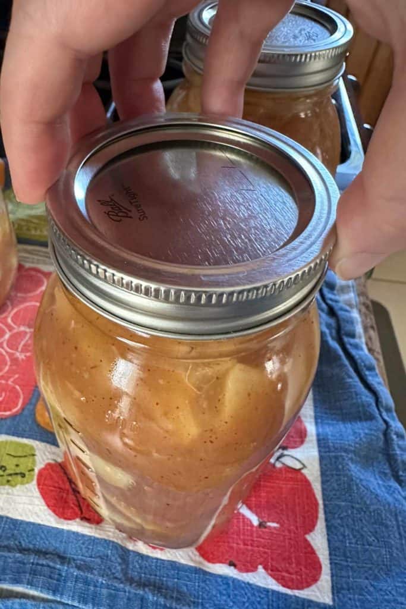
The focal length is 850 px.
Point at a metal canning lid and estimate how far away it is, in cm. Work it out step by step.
Position in the image: (193, 223)
Opposite edges: (52, 221), (331, 228)
Apparent span = √((331 - 52)² + (228 - 221)²) = 279 px
True span ≈ 9.0 cm
Distance from the camera = focal length · true span / apparent span = 850 · 9.0 / 279 = 27.4 cm
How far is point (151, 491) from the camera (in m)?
0.297
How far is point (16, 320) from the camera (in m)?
0.390
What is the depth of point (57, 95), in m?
0.260
